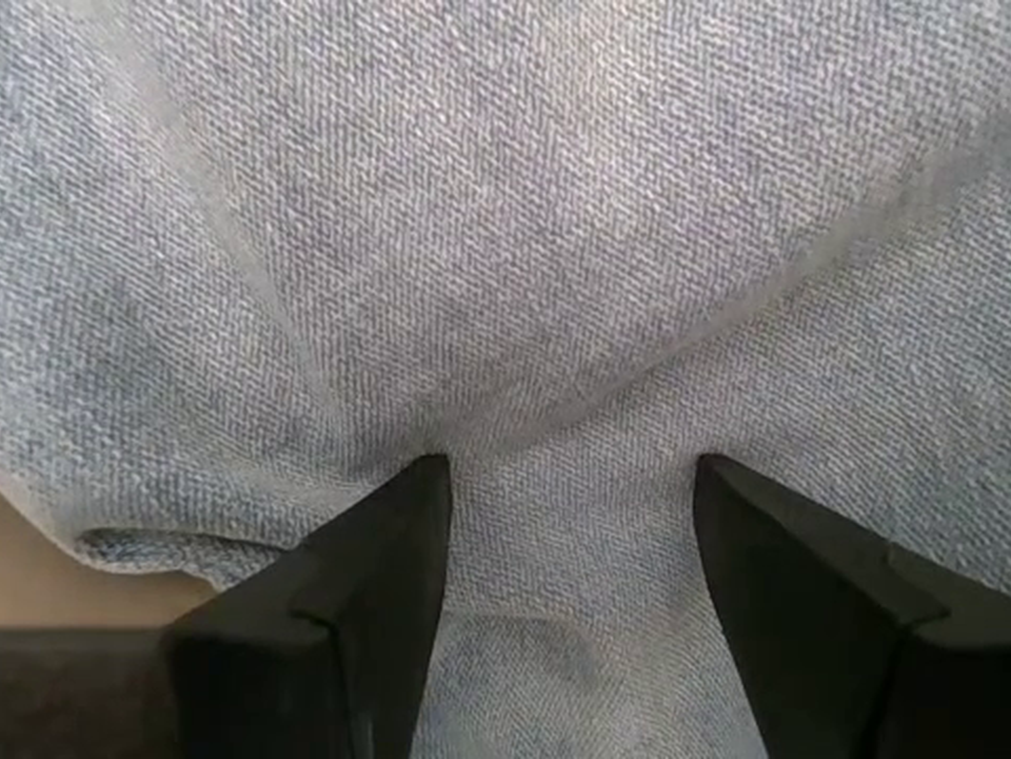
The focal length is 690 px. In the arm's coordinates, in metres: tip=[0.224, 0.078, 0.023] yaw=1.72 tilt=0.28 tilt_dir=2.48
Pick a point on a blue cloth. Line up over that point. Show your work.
Blue cloth: at (576, 211)
Where the gripper would land: (574, 491)
Offset right in the picture: about -0.005 m
Offset up in the picture: about 0.043 m
Picture right, in the arm's axes = (cos(yaw), sin(yaw)) = (cos(1.72), sin(1.72)) = (-0.149, 0.989)
Picture up, in the arm's axes = (-sin(yaw), cos(yaw)) = (-0.989, -0.149)
Move = offset right * picture right + offset up * picture up = -0.005 * (-0.149, 0.989) + 0.043 * (-0.989, -0.149) = (-0.042, -0.011) m
Goal = tip + move = (0.224, 0.078) + (-0.042, -0.011) = (0.182, 0.067) m
Length of the move = sqrt((-0.042)^2 + (-0.011)^2) = 0.043 m
Lined up before the move (within 0.02 m)? 0.043 >= 0.02, so no
